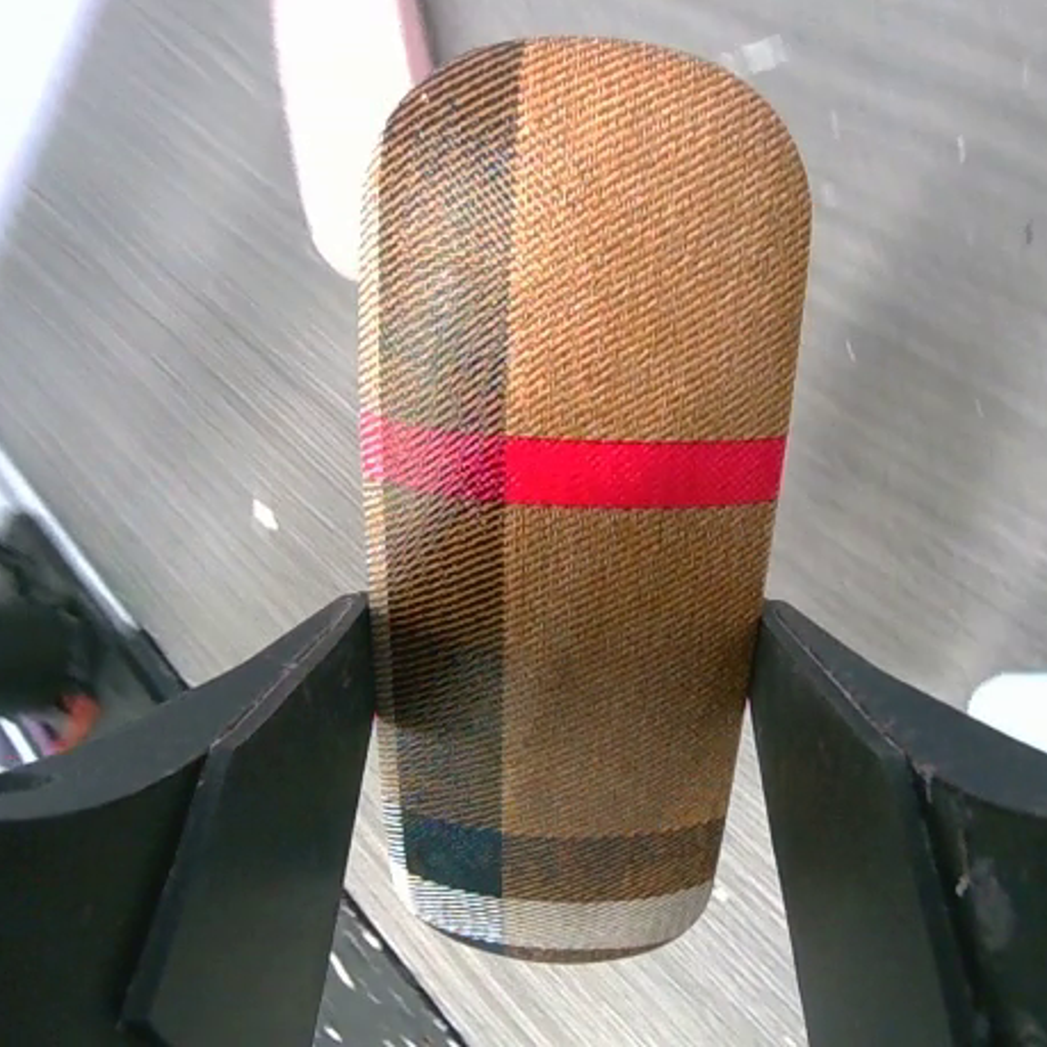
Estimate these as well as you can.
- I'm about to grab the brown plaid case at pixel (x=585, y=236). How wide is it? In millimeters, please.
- 58 millimeters.
